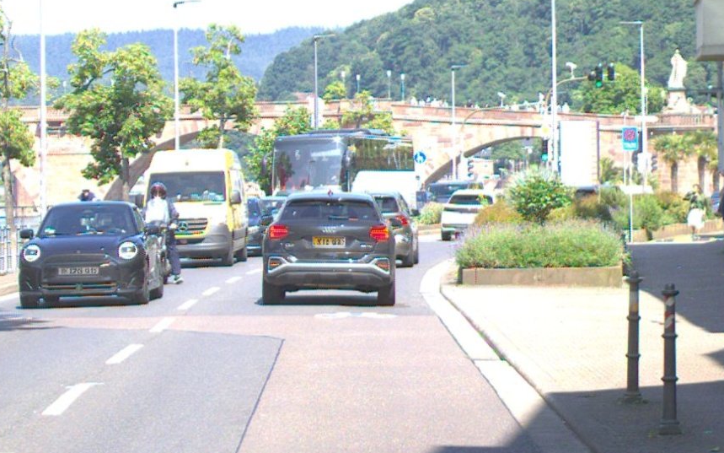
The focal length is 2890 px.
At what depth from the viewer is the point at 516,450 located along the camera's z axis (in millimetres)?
16575

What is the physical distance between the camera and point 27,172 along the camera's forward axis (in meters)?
75.8

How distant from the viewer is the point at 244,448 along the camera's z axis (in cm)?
1638

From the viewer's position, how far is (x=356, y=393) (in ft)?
67.6

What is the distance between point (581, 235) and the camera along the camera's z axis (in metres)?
44.2

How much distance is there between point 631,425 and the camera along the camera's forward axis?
17.7 m

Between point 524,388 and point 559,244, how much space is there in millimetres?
23063

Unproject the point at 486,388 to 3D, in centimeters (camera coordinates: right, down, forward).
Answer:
(92, 118, 2119)

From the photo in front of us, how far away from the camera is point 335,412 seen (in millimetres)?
19077

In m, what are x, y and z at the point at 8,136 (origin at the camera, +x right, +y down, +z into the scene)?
(-9.32, -2.36, 76.14)

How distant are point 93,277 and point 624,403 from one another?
21190mm

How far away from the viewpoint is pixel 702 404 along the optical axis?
61.6 ft

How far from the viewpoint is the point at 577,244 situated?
44230mm

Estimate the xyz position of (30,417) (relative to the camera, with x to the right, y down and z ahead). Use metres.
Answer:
(-2.13, 1.22, 18.61)
